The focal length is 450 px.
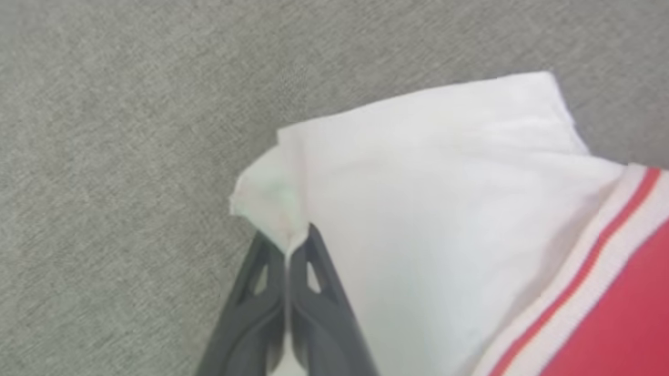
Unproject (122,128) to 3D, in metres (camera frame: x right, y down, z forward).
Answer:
(-0.074, -0.021, 0.153)

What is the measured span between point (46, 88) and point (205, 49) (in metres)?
0.061

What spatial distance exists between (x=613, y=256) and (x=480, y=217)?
4.3 cm

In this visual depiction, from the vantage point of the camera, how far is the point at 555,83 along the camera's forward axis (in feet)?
0.512

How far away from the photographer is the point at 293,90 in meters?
0.155

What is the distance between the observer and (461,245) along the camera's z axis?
0.478 feet

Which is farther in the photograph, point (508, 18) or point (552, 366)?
point (508, 18)

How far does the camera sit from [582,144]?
15.2 centimetres

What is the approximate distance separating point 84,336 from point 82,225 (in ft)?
0.122

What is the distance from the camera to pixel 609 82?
0.514 ft

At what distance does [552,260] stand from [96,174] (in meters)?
0.154

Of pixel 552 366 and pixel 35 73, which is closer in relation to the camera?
pixel 552 366

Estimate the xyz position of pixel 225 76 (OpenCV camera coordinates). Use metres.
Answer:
(-0.038, -0.039, 0.156)

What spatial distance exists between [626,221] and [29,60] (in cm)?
21.7

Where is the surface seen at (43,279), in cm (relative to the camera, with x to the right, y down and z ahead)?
(-9.9, 3.1, 14.4)

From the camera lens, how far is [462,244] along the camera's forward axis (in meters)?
0.146

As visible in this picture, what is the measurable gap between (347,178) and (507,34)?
76 mm

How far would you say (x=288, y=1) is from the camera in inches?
6.36

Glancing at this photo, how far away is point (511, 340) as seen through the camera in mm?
138

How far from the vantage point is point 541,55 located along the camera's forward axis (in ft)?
0.518
